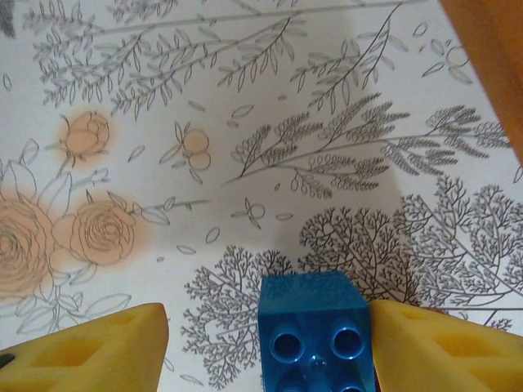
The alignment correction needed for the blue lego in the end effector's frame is 1.3 cm to the right and 0.4 cm up.
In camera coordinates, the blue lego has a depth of 8.9 cm.
